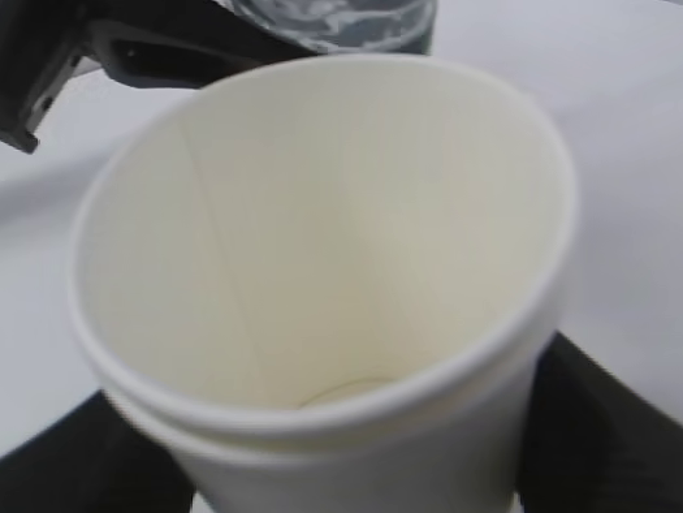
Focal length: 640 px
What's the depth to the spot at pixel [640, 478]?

It's roughly 7.0 cm from the lens.

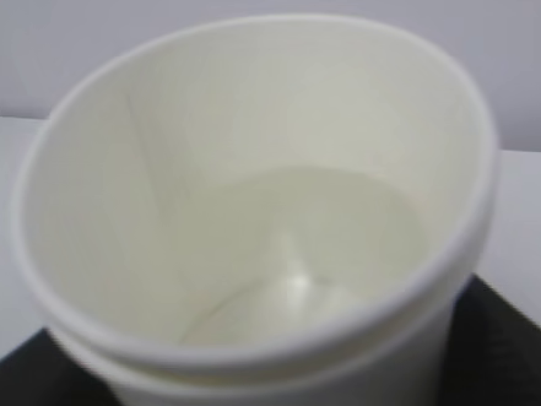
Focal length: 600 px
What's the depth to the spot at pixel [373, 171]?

It's roughly 11.9 cm from the lens.

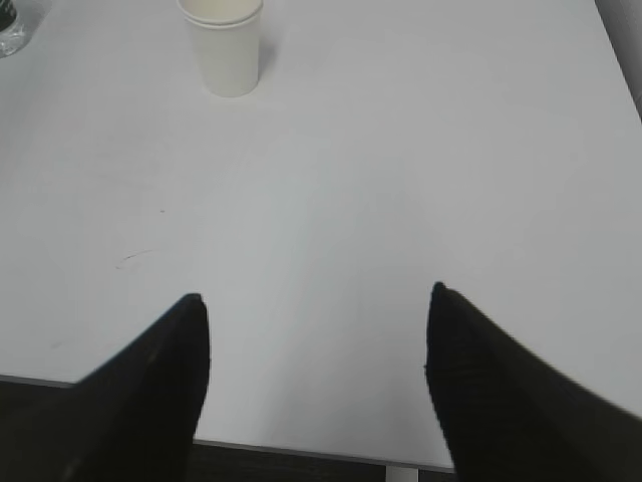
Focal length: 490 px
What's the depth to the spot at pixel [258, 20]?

It's roughly 42.7 cm from the lens.

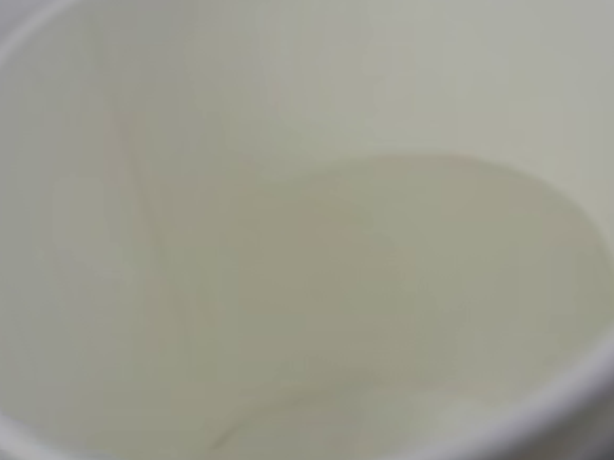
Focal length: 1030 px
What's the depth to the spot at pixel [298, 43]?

It's roughly 11.8 cm from the lens.

